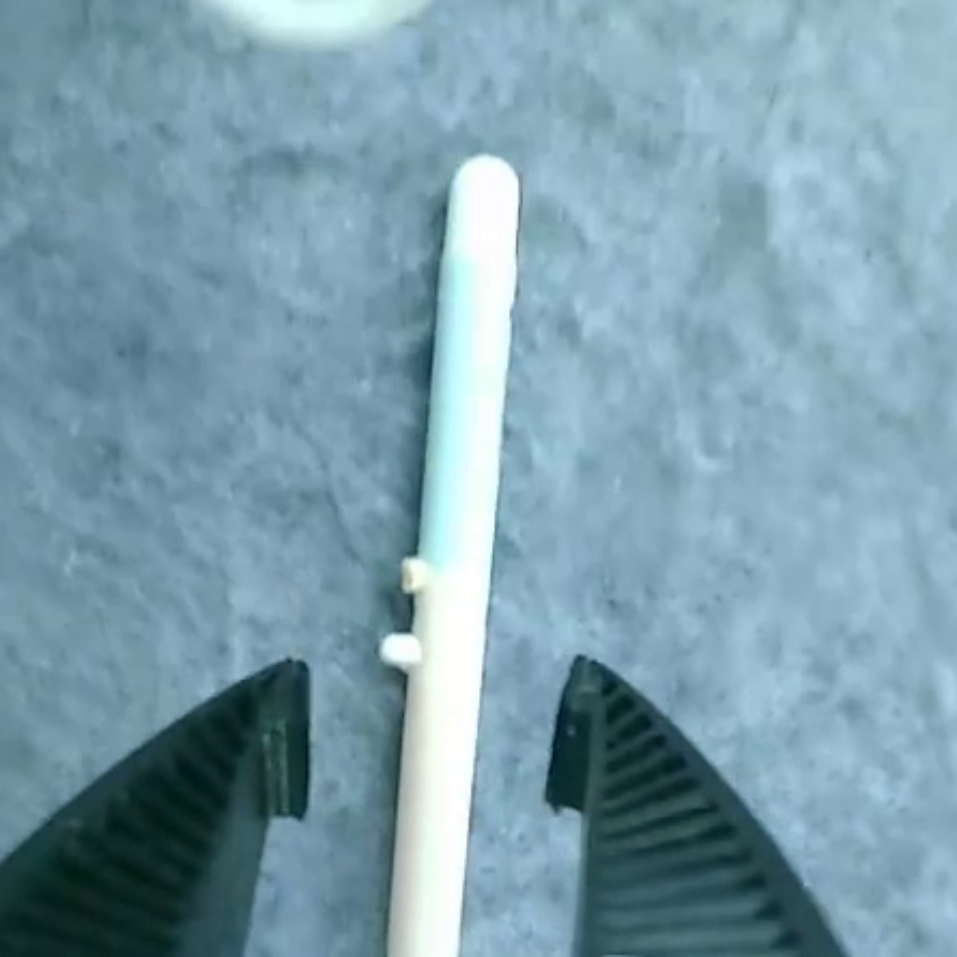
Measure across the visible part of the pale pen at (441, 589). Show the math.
Actual span ≈ 1.4 cm
Endpoints: (404, 586), (489, 593)
Apparent span = √((489 - 404)² + (593 - 586)²) = 85 px
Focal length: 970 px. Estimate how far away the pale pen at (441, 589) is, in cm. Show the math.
Distance from the camera = focal length × actual span / apparent span = 970 × 1.4 / 85 = 16.0 cm
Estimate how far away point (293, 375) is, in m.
0.160
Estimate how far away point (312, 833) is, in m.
0.167
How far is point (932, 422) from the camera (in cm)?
16.3
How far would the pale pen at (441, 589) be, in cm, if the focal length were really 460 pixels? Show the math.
Distance from the camera = focal length × actual span / apparent span = 460 × 1.4 / 85 = 7.6 cm
